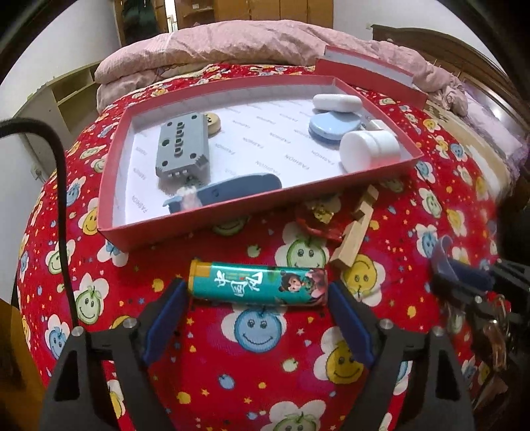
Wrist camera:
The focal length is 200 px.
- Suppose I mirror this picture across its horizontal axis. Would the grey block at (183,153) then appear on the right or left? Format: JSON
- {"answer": "left"}
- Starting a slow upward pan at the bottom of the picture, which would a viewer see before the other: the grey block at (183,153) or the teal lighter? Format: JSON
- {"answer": "the teal lighter"}
